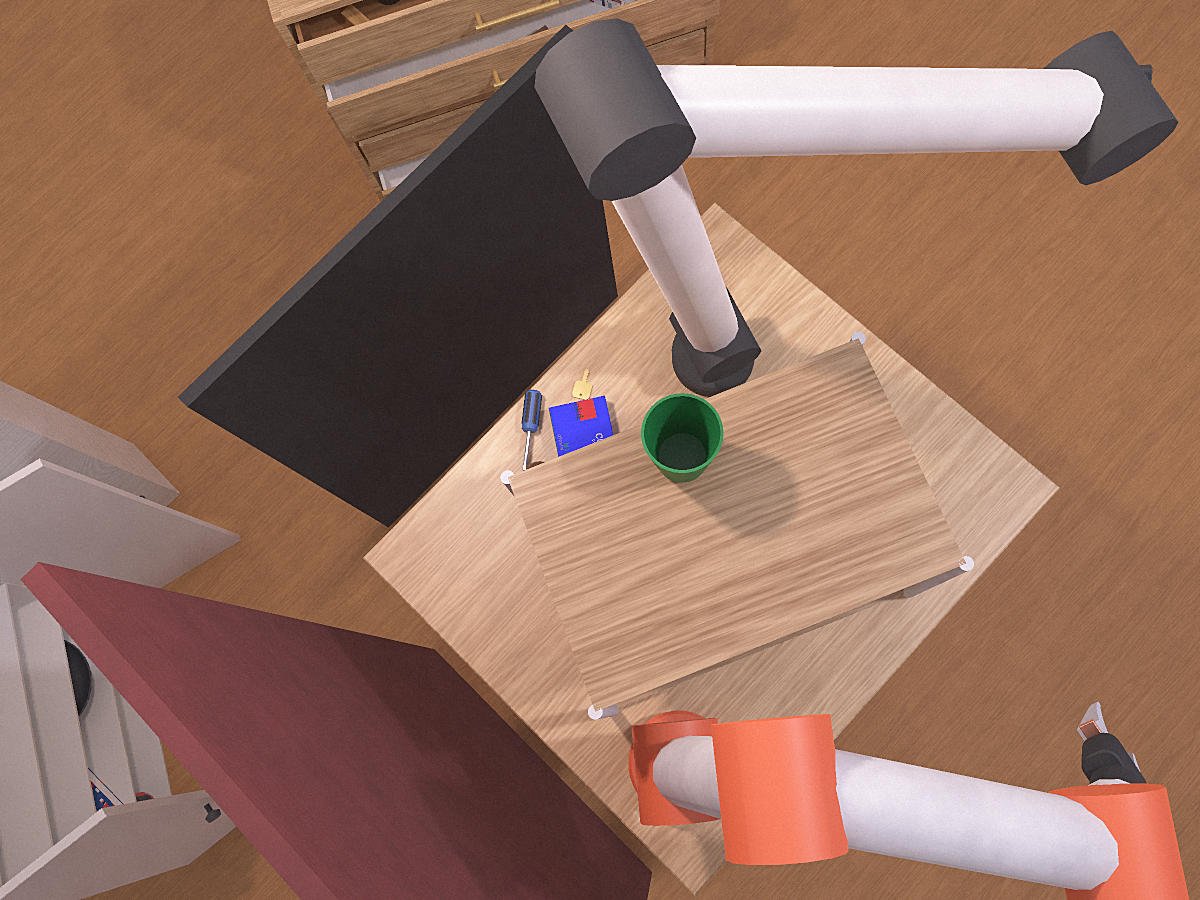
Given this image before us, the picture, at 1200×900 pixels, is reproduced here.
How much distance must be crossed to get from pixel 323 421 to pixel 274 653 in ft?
1.896

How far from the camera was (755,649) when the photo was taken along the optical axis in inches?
54.35

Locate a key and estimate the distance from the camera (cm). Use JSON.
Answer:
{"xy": [582, 388], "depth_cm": 148.3}

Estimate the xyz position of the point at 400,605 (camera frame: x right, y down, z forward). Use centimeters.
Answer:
(-42.8, 33.3, 229.4)

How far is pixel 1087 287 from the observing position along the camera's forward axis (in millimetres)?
2342

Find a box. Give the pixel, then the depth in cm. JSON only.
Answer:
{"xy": [580, 424], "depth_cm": 144.6}

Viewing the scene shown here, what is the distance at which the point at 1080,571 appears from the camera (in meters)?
2.204

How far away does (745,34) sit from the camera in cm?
254.8

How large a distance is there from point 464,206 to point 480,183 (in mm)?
41

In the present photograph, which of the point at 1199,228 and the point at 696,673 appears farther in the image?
the point at 1199,228

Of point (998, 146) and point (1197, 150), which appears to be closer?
point (998, 146)

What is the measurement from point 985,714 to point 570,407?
1.227m

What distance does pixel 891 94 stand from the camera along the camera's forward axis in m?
0.820

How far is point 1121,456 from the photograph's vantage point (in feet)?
7.387

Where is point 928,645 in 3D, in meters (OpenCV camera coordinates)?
(0.673, 0.401, 2.192)

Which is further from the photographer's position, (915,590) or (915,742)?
(915,742)

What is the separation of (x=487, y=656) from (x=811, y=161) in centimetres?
154.2

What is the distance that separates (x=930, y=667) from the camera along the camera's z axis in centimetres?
218.2

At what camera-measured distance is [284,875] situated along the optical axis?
0.802 metres
